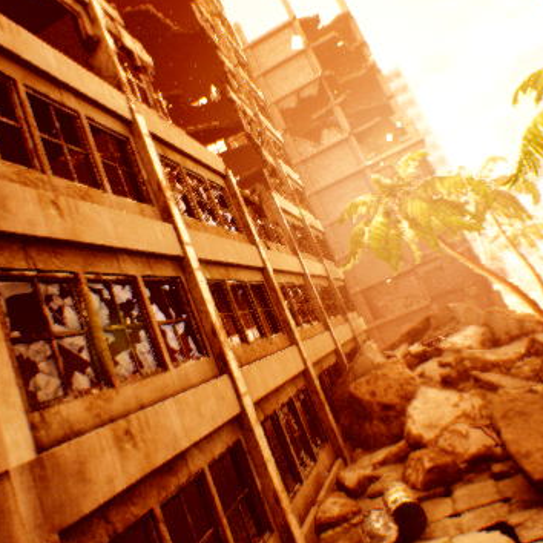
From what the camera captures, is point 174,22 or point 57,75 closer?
point 57,75

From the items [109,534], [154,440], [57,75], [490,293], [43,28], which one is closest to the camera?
[109,534]

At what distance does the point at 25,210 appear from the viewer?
5.68 metres

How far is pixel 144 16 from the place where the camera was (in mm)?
22888

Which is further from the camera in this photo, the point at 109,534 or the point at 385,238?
the point at 385,238

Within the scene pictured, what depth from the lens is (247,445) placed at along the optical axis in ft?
28.8

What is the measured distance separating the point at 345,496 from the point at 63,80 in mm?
9531

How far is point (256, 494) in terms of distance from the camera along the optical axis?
27.9 feet

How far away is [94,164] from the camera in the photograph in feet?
26.1

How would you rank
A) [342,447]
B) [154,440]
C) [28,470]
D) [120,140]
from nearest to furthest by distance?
1. [28,470]
2. [154,440]
3. [120,140]
4. [342,447]

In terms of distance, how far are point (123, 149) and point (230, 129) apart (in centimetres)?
1562

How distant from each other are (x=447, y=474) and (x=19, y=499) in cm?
804

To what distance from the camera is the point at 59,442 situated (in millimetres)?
4988

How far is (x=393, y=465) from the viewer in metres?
11.7

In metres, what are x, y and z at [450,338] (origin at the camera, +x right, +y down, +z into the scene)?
(5.89, 2.14, 16.56)

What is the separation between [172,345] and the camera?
2322 centimetres

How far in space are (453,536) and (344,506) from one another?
106 inches

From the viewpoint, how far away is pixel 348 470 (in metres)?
11.4

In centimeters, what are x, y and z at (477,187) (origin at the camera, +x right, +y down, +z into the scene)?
(1010, -419, 2408)

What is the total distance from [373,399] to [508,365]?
3.61 metres

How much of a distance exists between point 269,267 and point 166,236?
18.5 feet

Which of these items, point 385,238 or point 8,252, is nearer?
point 8,252

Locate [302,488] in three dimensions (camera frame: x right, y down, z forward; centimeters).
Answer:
(62, 435, 1028)
